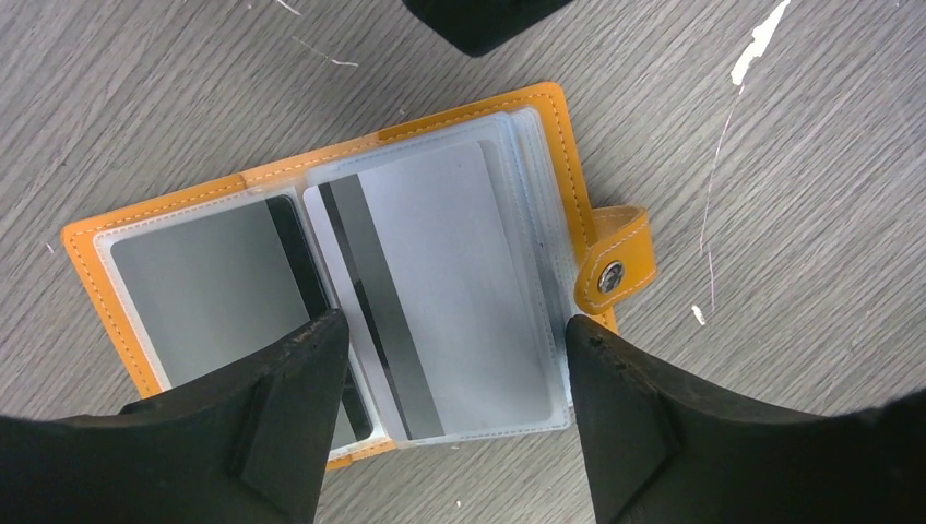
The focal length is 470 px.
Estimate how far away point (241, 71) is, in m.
0.140
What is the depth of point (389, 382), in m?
0.148
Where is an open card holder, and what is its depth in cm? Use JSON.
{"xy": [311, 180], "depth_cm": 13.6}
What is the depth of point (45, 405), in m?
0.158
